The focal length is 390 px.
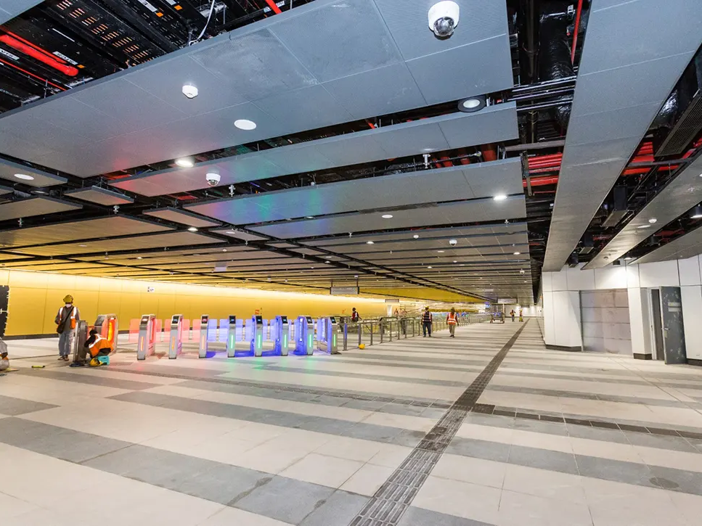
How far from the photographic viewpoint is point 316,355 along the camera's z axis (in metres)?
13.5

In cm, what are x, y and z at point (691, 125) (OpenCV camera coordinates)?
(350, -142, 406)

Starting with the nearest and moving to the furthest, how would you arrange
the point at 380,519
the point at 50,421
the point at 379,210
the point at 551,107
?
the point at 380,519
the point at 551,107
the point at 50,421
the point at 379,210

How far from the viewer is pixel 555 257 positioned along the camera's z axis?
43.0ft

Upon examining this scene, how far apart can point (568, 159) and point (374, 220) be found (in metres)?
4.94

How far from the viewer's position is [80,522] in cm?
274

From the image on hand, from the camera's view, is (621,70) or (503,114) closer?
(621,70)

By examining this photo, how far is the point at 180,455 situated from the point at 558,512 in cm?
355

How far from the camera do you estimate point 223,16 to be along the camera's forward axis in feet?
10.4

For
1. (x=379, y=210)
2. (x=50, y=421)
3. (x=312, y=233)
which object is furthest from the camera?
(x=312, y=233)

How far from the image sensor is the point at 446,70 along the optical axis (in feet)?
11.5

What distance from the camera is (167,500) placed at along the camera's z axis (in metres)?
3.07

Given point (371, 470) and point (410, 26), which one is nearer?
point (410, 26)

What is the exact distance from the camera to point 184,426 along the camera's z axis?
5054mm

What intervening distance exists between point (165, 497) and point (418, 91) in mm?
4314

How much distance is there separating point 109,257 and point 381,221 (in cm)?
1266

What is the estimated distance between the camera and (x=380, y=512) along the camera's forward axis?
2.98 metres

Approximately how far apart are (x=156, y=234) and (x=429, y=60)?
10.4m

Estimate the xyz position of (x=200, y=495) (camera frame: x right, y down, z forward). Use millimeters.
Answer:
(-1254, 1933, 3180)

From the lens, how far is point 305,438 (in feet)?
15.2

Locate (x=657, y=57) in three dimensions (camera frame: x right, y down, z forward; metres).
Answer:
(2.41, -1.62, 3.10)

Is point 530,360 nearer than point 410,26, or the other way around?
point 410,26

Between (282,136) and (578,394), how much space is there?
7.19m
